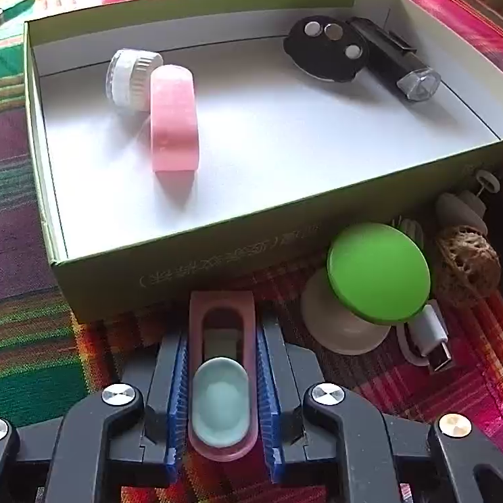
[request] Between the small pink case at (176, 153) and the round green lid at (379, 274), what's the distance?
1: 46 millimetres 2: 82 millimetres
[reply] 2
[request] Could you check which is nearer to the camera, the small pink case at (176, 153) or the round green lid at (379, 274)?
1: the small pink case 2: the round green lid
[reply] 2
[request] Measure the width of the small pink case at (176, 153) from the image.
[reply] 17 millimetres
